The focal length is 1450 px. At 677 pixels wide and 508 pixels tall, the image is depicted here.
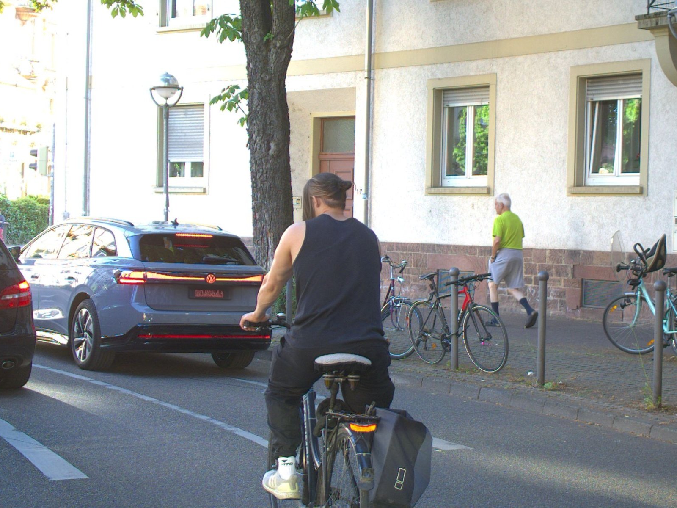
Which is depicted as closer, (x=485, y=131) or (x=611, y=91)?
(x=611, y=91)

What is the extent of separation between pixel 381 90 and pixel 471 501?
1604cm

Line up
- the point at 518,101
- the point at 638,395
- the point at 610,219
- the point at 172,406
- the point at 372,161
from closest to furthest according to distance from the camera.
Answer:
the point at 172,406, the point at 638,395, the point at 610,219, the point at 518,101, the point at 372,161

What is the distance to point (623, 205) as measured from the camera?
19768mm

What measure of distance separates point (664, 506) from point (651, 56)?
12134 millimetres

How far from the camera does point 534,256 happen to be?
63.1ft

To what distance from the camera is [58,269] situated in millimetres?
15683

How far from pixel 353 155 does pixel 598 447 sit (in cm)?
1536

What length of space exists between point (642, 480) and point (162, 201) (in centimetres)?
1938

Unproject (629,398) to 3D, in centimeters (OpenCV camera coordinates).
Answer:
(252, 124, 1254)

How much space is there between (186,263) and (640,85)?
829cm

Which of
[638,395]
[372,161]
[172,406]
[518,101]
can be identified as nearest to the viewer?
[172,406]

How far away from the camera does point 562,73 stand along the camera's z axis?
20.7 metres

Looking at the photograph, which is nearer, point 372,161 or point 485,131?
point 485,131

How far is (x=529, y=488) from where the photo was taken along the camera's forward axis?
8574mm

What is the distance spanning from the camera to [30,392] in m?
12.7

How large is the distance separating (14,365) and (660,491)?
228 inches

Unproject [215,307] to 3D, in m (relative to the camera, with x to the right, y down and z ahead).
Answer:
(-1.20, 0.52, 14.13)

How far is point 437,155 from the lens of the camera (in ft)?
74.9

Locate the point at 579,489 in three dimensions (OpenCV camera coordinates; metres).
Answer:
(1.43, 1.38, 8.58)

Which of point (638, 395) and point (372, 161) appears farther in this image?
point (372, 161)

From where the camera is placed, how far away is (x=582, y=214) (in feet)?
67.0

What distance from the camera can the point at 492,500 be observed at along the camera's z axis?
8.19 metres
